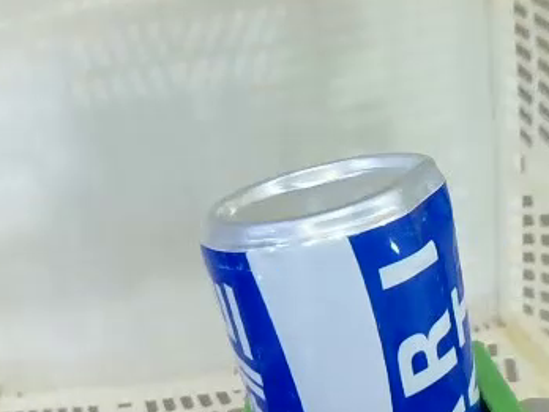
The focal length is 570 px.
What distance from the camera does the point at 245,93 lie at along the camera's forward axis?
1.046 ft

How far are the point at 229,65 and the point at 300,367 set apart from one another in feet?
0.793

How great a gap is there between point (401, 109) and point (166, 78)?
0.446 feet

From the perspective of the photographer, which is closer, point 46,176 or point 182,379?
point 46,176

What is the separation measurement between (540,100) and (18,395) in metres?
0.380

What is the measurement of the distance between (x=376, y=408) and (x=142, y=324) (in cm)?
27.9

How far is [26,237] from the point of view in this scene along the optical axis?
13.32 inches

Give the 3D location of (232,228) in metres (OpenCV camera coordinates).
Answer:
(-0.008, 0.004, 0.102)

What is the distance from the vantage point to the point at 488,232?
0.343 meters

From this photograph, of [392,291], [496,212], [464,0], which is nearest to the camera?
[392,291]

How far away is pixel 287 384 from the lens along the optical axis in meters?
0.101

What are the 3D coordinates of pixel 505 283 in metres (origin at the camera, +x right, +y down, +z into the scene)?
(0.147, 0.050, 0.345)

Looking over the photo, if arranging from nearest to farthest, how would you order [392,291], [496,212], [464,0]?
[392,291], [464,0], [496,212]

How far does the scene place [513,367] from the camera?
0.309m

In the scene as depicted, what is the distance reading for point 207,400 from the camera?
340 millimetres

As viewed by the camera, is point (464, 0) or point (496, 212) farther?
point (496, 212)

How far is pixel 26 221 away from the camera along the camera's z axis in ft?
1.100

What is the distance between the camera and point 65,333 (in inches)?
14.00

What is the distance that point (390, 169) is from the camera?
0.355 feet

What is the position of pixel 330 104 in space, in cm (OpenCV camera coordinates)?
(3.1, -5.7, 32.1)

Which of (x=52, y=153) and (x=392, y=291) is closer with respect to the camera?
(x=392, y=291)

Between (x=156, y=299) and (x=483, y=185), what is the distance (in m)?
0.214

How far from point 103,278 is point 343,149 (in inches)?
6.58
